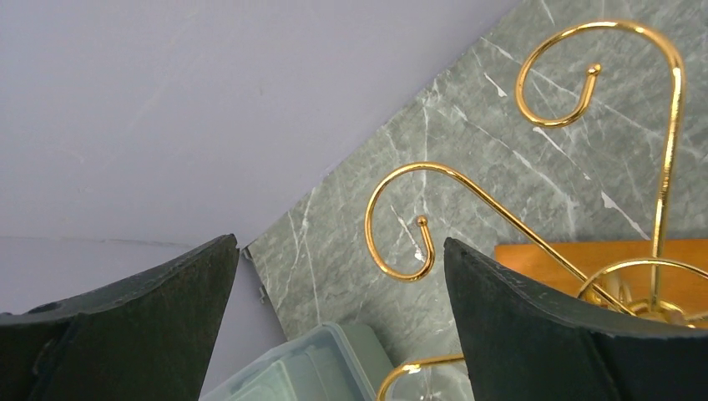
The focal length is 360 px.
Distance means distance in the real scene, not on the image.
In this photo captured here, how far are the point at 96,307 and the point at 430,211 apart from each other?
47.5 cm

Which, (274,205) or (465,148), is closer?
(465,148)

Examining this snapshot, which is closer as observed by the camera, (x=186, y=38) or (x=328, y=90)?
(x=186, y=38)

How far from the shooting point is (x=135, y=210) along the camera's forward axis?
0.492 meters

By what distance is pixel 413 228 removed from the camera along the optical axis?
1.734 ft

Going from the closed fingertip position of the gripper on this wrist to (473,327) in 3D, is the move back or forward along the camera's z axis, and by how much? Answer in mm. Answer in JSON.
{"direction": "back", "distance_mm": 37}

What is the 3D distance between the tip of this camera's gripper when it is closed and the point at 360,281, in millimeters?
423

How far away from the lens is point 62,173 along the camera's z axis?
15.33 inches

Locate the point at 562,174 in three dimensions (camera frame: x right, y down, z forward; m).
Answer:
(0.259, -0.035, 0.443)

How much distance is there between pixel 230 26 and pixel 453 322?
1.437ft

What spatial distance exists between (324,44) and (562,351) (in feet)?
1.372

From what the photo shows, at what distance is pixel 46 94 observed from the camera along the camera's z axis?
1.044 feet

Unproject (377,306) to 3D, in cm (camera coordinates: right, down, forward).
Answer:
(3.7, 15.4, 53.8)

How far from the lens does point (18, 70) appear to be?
0.969ft

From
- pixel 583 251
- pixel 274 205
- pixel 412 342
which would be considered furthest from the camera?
pixel 274 205

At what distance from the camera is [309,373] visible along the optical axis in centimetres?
38.7

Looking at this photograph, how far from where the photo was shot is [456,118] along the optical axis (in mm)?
523

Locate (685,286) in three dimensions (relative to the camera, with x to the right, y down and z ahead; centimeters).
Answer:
(33.2, 8.4, 35.6)

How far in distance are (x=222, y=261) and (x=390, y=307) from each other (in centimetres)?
42.8

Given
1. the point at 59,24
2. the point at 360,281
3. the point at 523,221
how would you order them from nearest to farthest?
the point at 59,24
the point at 523,221
the point at 360,281

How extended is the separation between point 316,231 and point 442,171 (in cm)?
23.4

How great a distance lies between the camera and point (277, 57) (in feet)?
1.323

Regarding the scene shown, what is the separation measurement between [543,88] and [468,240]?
0.222 m

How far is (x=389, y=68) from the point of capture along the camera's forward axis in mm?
499

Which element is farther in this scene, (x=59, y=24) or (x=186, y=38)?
(x=186, y=38)

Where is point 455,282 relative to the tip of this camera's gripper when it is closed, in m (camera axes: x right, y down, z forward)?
(0.044, 0.012, -0.018)

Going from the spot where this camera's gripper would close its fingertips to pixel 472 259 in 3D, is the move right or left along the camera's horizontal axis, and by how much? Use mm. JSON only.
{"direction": "right", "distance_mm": 44}
